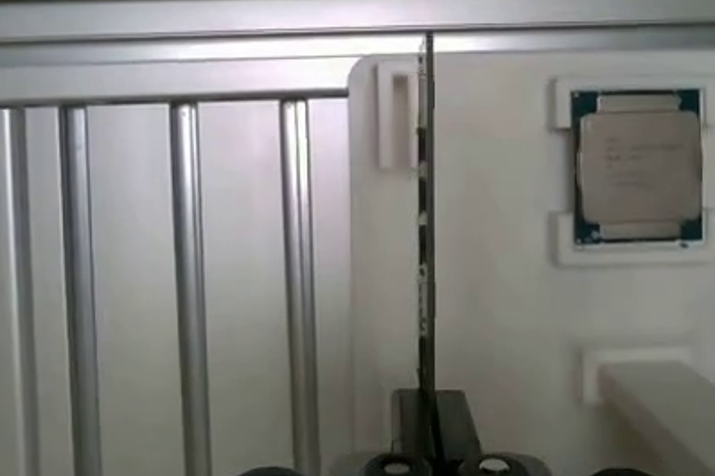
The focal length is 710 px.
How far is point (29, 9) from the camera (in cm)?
25.2
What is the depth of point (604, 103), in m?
0.24
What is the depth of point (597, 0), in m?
0.26
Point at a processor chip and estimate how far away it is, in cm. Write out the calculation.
Position in the image: (636, 137)
Endpoints: (636, 93), (638, 242)
Size in the image = √((638 - 636)² + (242 - 93)²) = 149 px
Physical size ≈ 5.1 cm
Depth = focal length · physical size / size in the image = 710 · 5.1 / 149 = 24.3 cm
